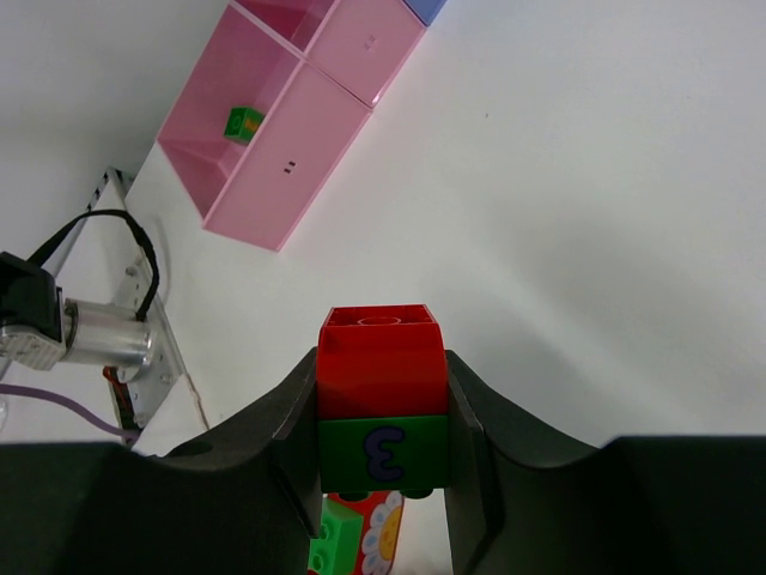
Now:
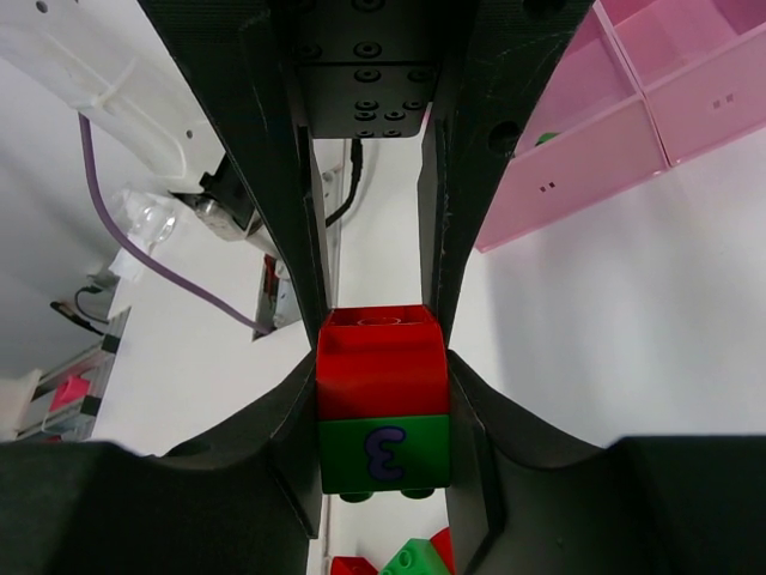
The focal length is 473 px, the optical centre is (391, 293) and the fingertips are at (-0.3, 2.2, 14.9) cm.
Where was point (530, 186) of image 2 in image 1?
[276, 171]
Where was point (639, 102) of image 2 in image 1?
[306, 66]
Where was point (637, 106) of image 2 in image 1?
[307, 69]
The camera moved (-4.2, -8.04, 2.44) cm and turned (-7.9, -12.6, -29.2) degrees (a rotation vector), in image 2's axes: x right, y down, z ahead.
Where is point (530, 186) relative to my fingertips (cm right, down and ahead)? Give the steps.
Same point in image 1: (276, 171)
Lens distortion: small
Corrected for the turn = (276, 171) rotated by (7.9, 12.6, 29.2) degrees = (468, 87)
Shift in y = 87 - 186 = -99 px
Pixels from centre = 87 - 293 = -206 px
Depth = (focal length * move down - pixels from centre * move ahead) / shift = (473 * (-8.04) - (-206) * 2.44) / (-99) = (-3802.92 - (-502.64)) / (-99) = -3300.28 / (-99) = 33.3 cm
Right of the camera = (x - centre x) * depth / focal length = (530 - 391) * 33.3 / 473 = 9.8 cm
Down from the camera = (y - centre y) * depth / focal length = (186 - 293) * 33.3 / 473 = -7.5 cm
Offset = (right, down, depth) - fingertips = (9.8, -7.5, 33.3) - (-0.3, 2.2, 14.9) = (10.1, -9.7, 18.4) cm
Between the fingers? no
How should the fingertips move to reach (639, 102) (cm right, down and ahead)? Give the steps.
Same point in image 1: (306, 66)
Lens distortion: small
Corrected for the turn = (306, 66) rotated by (7.9, 12.6, 29.2) degrees = (554, -9)
Shift in y = -9 - 102 = -111 px
Pixels from centre = -9 - 293 = -302 px
Depth = (focal length * move down - pixels from centre * move ahead) / shift = (473 * (-8.04) - (-302) * 2.44) / (-111) = (-3802.92 - (-736.88)) / (-111) = -3066.04 / (-111) = 27.6 cm
Right of the camera: about 14.7 cm
Down from the camera: about -11.3 cm
Offset = (right, down, depth) - fingertips = (14.7, -11.3, 27.6) - (-0.3, 2.2, 14.9) = (15.0, -13.5, 12.7) cm
Between the fingers? no
